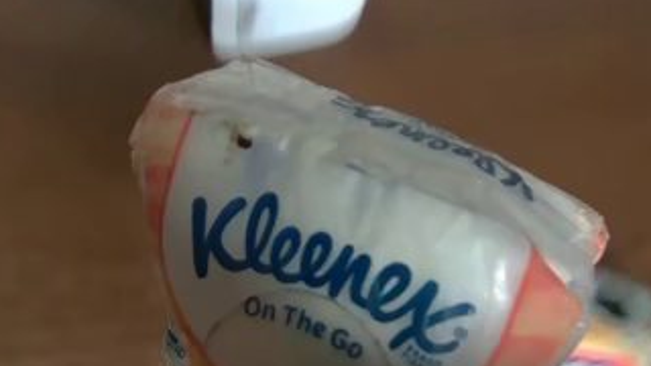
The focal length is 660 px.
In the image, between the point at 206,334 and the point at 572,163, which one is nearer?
the point at 206,334

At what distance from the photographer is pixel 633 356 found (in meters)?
0.285

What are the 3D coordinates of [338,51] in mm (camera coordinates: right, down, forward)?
(8, -77, 396)

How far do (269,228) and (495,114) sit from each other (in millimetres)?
356

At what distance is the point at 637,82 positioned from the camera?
1.478ft

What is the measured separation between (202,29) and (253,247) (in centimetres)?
32.1

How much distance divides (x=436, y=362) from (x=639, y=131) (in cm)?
41.7

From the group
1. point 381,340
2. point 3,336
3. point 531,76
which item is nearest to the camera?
point 381,340

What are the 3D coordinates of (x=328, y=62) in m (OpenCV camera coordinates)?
(0.002, -0.070, 0.392)

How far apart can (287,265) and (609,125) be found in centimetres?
40.7

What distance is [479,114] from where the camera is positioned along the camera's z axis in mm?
407

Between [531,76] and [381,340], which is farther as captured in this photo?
[531,76]

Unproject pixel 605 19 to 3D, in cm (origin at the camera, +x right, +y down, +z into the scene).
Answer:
(19.1, -11.1, 46.2)

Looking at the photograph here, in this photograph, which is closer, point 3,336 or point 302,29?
point 3,336

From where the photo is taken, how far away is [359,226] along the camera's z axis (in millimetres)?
73

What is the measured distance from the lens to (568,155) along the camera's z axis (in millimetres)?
415

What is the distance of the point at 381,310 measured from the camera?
0.072 meters

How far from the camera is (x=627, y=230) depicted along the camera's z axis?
408 millimetres

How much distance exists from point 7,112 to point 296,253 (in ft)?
1.000

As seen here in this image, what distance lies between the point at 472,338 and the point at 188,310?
1.31 inches

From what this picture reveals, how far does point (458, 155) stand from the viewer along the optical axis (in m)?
0.087

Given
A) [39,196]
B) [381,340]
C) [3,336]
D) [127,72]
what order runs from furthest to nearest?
[127,72]
[39,196]
[3,336]
[381,340]

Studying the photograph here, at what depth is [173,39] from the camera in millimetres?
370
